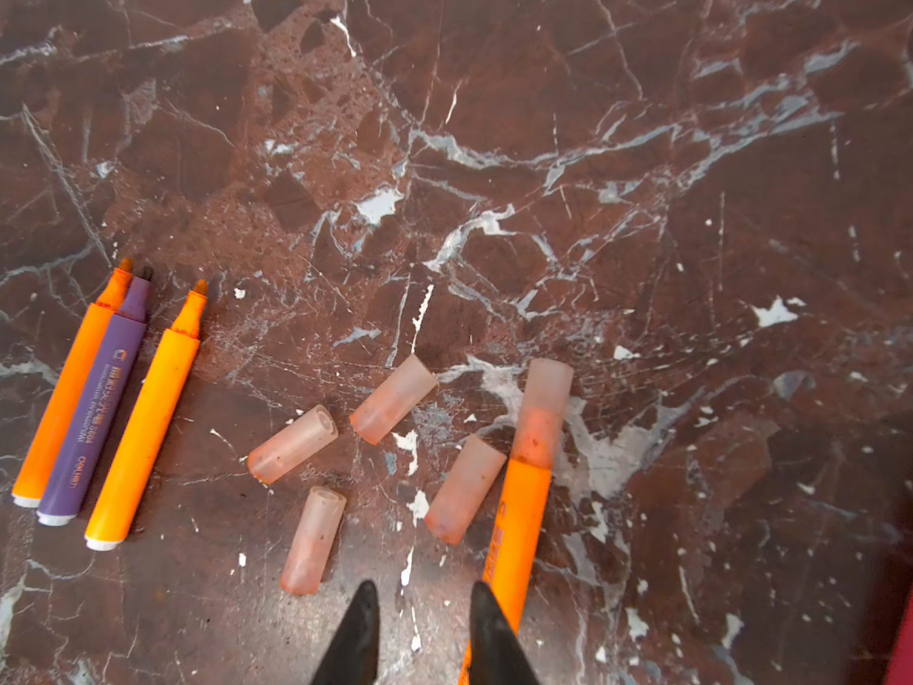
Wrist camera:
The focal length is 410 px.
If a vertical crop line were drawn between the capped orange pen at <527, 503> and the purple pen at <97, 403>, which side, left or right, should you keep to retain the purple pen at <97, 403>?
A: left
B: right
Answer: A
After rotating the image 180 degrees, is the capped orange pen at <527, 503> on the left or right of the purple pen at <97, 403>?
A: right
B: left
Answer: B
